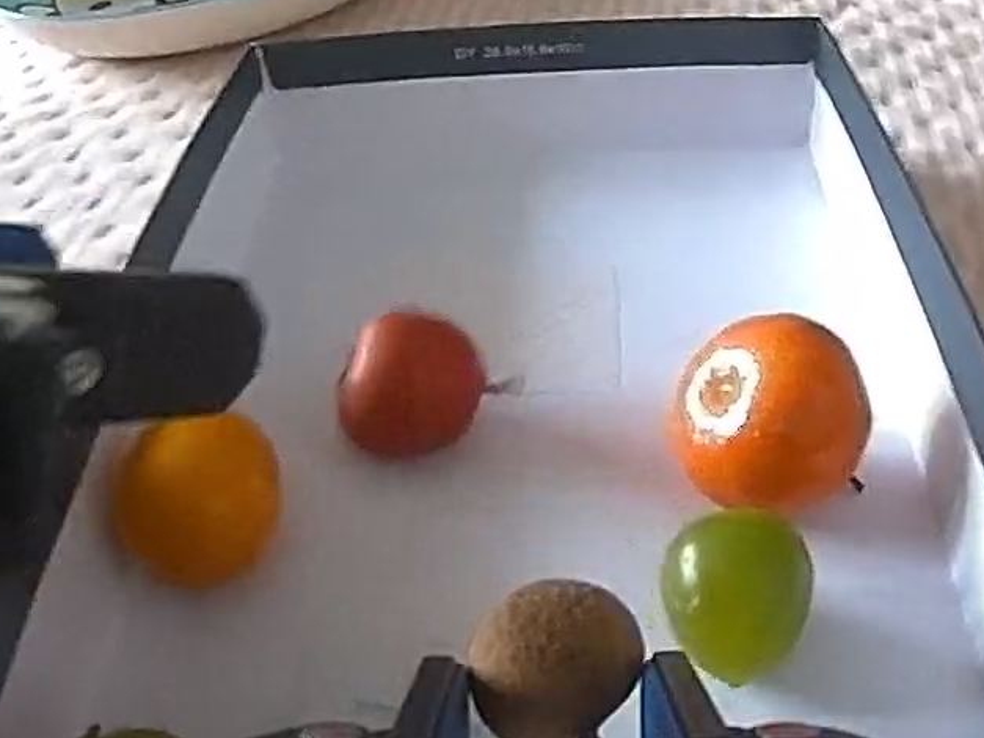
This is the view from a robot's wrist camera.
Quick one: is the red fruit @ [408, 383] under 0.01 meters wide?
no
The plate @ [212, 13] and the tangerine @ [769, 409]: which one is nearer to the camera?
the tangerine
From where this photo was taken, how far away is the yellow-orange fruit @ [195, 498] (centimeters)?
21.3 centimeters
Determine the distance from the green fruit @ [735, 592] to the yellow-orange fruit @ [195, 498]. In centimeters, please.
10.1 centimeters
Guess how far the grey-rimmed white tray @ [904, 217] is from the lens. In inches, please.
10.0 inches
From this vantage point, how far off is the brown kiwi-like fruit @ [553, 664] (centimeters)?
14.0 centimeters
